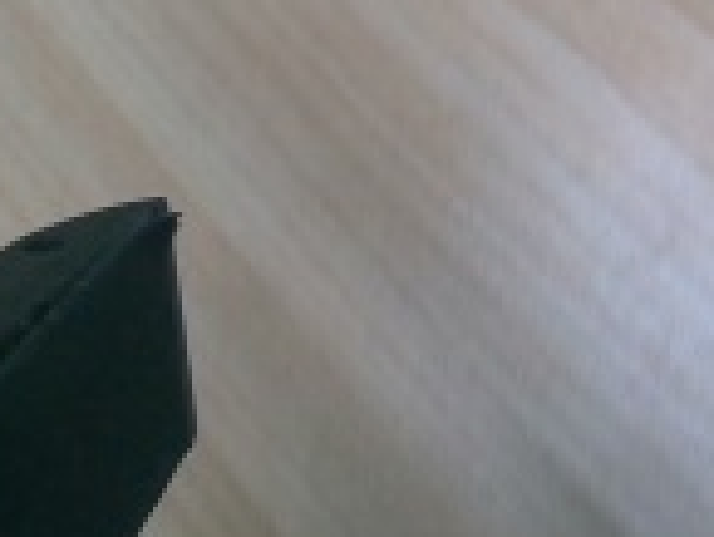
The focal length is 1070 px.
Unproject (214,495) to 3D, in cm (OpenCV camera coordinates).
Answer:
(-1.6, 2.6, 13.4)

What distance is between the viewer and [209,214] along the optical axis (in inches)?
5.60

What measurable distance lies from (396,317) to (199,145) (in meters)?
0.03

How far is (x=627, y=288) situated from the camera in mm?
146

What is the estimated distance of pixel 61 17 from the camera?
0.15m

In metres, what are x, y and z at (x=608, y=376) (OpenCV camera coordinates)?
(0.034, 0.015, 0.142)

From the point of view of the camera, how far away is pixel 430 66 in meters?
0.15

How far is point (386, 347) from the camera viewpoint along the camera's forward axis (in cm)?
14.0

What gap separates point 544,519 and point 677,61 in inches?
2.76

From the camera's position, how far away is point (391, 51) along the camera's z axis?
151 millimetres

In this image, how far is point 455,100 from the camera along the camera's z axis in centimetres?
15.0

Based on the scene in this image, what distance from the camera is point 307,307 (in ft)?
0.46

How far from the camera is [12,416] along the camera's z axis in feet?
0.23

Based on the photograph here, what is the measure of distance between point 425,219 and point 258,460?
0.121 feet

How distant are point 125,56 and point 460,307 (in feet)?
0.18

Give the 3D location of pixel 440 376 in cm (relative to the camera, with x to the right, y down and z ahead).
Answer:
(1.1, 1.4, 14.0)
